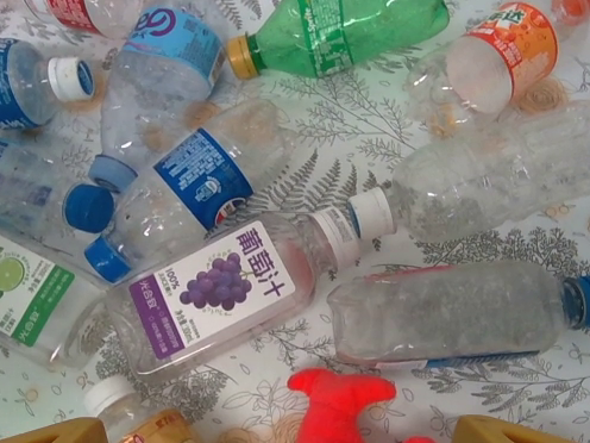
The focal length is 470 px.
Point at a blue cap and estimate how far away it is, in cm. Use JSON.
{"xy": [89, 205], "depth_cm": 31.1}
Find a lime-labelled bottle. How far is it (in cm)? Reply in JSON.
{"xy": [325, 30], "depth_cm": 32.3}
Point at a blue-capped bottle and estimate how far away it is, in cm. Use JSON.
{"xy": [171, 57], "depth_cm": 32.9}
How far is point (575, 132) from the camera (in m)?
0.266
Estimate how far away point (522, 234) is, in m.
0.319
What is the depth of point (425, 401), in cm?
29.4
